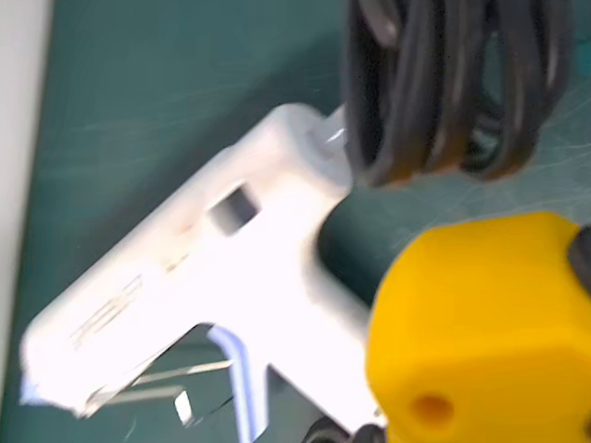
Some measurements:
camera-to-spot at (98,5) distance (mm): 290
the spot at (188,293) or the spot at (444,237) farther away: spot at (188,293)
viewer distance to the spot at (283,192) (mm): 231
